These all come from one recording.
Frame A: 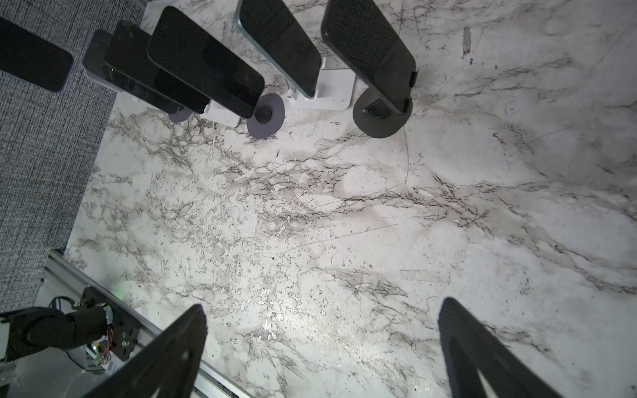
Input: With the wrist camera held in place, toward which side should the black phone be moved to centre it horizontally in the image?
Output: right
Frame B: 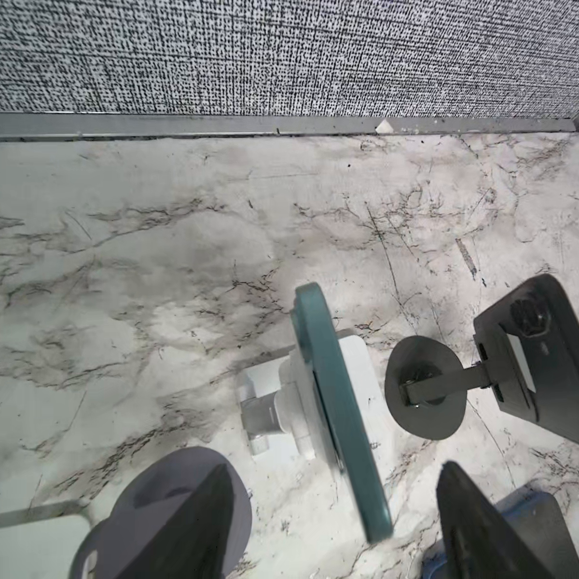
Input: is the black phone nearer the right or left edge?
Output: right
